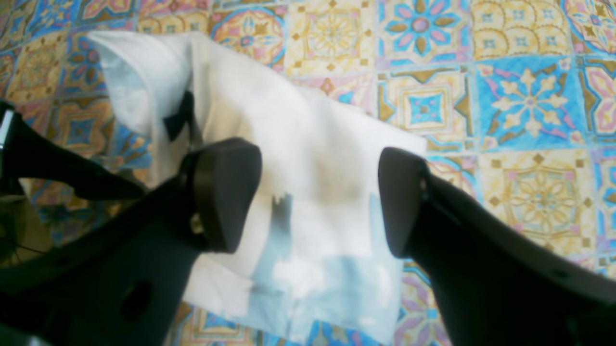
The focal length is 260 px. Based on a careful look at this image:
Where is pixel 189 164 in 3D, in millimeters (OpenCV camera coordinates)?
(-37, -3, 83)

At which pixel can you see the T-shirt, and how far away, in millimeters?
(317, 144), 223 millimeters

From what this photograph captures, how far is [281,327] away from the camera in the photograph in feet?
0.73

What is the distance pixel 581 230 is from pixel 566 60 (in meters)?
0.15

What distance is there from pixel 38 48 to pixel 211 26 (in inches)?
8.60

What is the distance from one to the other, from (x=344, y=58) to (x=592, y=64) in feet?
0.73

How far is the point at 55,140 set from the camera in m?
0.28

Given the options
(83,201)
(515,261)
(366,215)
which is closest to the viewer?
(515,261)

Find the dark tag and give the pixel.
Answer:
(177, 120)

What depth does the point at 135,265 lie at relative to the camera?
0.06 m

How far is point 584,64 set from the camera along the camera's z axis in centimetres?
23.2

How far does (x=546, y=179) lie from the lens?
0.22 metres

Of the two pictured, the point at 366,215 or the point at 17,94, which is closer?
the point at 366,215

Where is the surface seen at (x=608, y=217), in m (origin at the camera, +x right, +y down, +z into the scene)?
(0.247, 0.036, 0.211)

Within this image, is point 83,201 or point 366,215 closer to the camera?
point 366,215

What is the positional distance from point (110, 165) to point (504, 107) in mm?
385

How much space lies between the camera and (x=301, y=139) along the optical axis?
227 millimetres

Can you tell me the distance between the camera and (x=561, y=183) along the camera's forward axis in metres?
0.22

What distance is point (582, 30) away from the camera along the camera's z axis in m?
0.24
